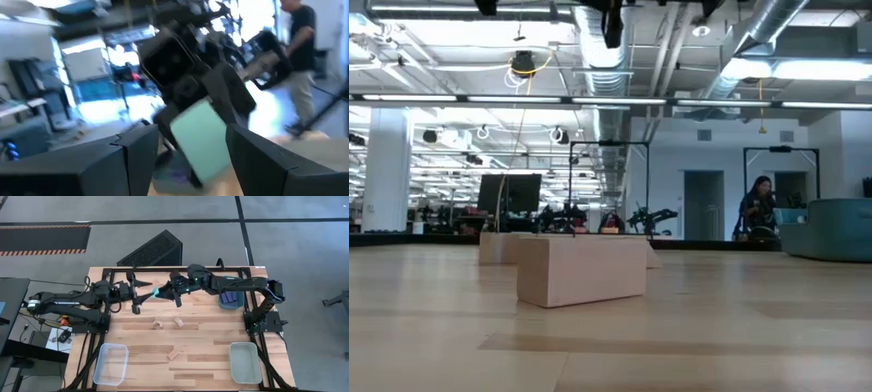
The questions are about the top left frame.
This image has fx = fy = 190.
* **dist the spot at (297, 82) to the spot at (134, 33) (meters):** 3.60
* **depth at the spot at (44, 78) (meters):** 3.82
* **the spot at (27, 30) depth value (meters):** 3.86
